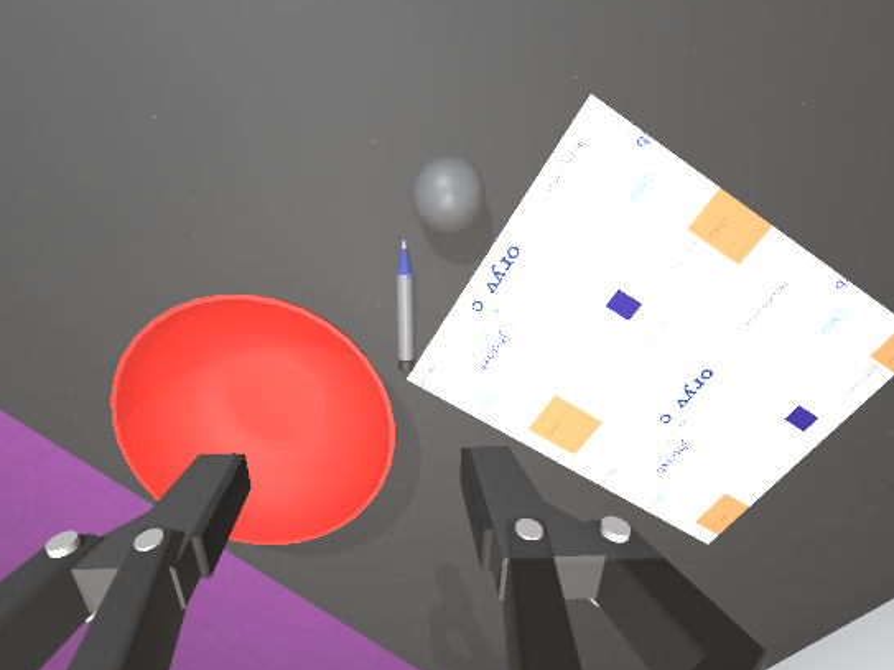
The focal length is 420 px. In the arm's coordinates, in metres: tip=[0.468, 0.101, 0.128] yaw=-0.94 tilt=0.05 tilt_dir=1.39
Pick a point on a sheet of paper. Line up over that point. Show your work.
Sheet of paper: pixel (659, 333)
Going straight down, the gripper lands at: (386, 297)
Gap right in the image ≈ 0.190 m
Gap up in the image ≈ -0.028 m
Image right, in the arm's axes = (cos(yaw), sin(yaw)) = (cos(-0.94), sin(-0.94)) = (0.590, -0.808)
Image up, in the arm's axes = (-sin(yaw), cos(yaw)) = (0.808, 0.590)
Move = gap right · image right + gap up · image up = 0.190 · (0.590, -0.808) + (-0.028) · (0.808, 0.590) = (0.089, -0.170) m
Goal = tip + move = (0.468, 0.101) + (0.089, -0.170) = (0.557, -0.069) m
Distance to move = √(0.089² + (-0.170)²) = 0.192 m
Lined up before the move (within 0.02 m)? 0.192 ≥ 0.02, so no
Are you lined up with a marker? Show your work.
Marker: pixel (405, 311)
Going straight down, the gripper lands at: (386, 297)
Gap right in the image ≈ 0.013 m
Gap up in the image ≈ -0.008 m
Image right, in the arm's axes = (cos(yaw), sin(yaw)) = (cos(-0.94), sin(-0.94)) = (0.590, -0.808)
Image up, in the arm's axes = (-sin(yaw), cos(yaw)) = (0.808, 0.590)
Move = gap right · image right + gap up · image up = 0.013 · (0.590, -0.808) + (-0.008) · (0.808, 0.590) = (0.001, -0.015) m
Goal = tip + move = (0.468, 0.101) + (0.001, -0.015) = (0.469, 0.086) m
Distance to move = √(0.001² + (-0.015)²) = 0.015 m
Lined up (within 0.02 m)? 0.015 < 0.02, so yes
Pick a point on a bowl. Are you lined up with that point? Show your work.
Bowl: pixel (257, 410)
Going straight down, the gripper lands at: (386, 297)
Gap right in the image ≈ -0.101 m
Gap up in the image ≈ -0.084 m
Image right, in the arm's axes = (cos(yaw), sin(yaw)) = (cos(-0.94), sin(-0.94)) = (0.590, -0.808)
Image up, in the arm's axes = (-sin(yaw), cos(yaw)) = (0.808, 0.590)
Move = gap right · image right + gap up · image up = -0.101 · (0.590, -0.808) + (-0.084) · (0.808, 0.590) = (-0.127, 0.032) m
Goal = tip + move = (0.468, 0.101) + (-0.127, 0.032) = (0.341, 0.133) m
Distance to move = √((-0.127)² + 0.032²) = 0.131 m
Lined up (within 0.02 m)? 0.131 ≥ 0.02, so no
